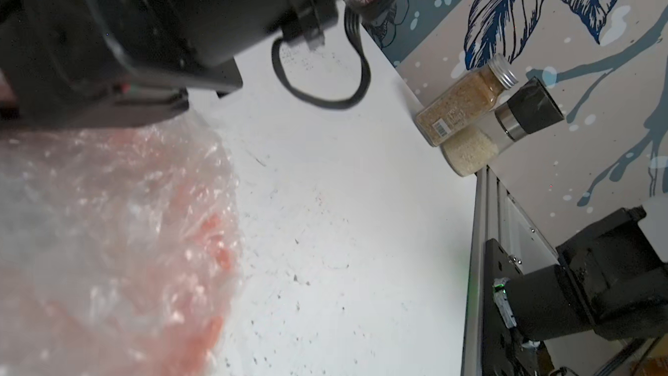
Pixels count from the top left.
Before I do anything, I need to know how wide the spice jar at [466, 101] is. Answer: Something like 48 mm.
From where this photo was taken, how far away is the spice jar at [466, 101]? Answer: Estimated at 415 mm.
